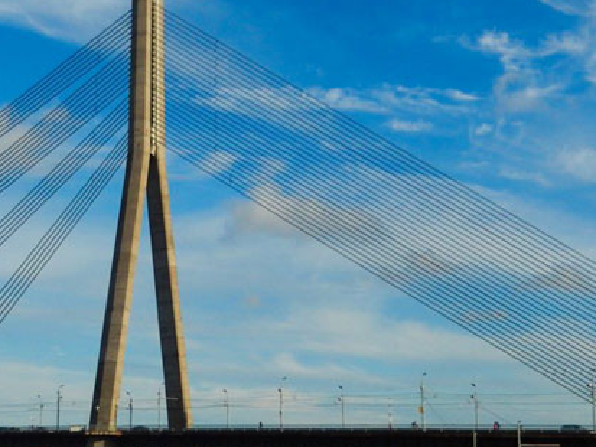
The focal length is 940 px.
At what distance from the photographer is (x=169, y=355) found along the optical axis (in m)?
46.7

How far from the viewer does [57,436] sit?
57.3 metres

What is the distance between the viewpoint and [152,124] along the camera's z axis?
147ft

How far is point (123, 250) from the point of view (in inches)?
1717

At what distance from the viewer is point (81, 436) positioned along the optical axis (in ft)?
186
